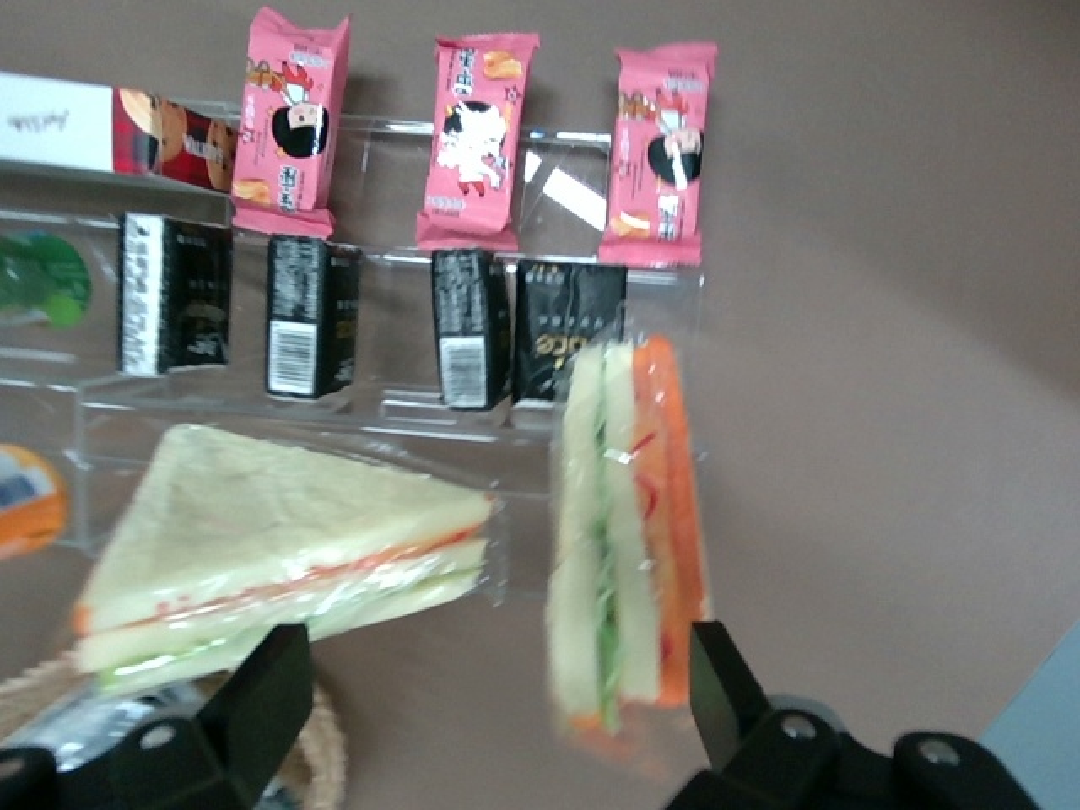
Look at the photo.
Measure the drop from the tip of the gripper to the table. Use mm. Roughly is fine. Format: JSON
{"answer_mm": 289}

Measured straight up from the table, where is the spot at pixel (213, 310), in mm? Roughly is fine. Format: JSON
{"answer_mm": 113}

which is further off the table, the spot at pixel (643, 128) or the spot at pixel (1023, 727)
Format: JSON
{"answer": "spot at pixel (643, 128)"}

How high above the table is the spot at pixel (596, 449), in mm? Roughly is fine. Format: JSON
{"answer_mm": 194}

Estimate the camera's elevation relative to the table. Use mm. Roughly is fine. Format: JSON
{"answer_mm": 435}

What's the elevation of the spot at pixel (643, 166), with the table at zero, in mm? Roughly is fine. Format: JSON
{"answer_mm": 65}

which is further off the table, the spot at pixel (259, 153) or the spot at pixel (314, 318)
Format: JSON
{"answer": "spot at pixel (314, 318)"}

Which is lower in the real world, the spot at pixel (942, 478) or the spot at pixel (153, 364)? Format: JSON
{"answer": "spot at pixel (942, 478)"}

